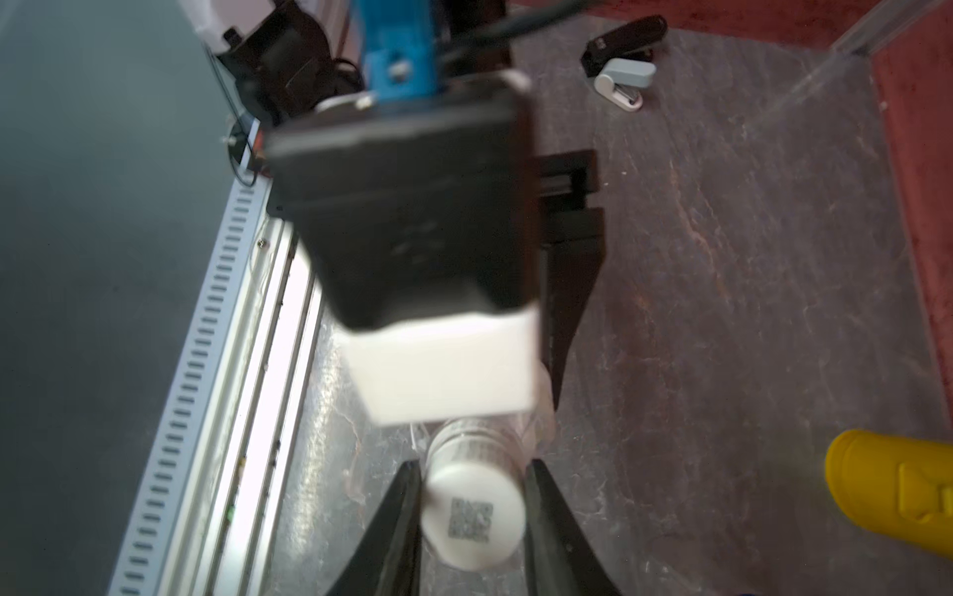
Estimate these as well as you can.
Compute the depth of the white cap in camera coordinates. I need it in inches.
3.4 inches
